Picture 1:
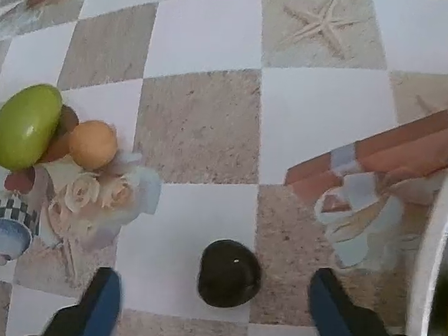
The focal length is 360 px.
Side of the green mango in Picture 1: left.
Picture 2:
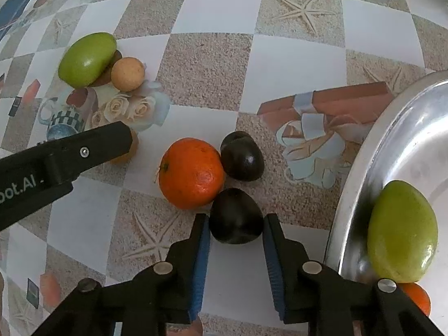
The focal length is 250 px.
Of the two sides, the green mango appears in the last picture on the right.
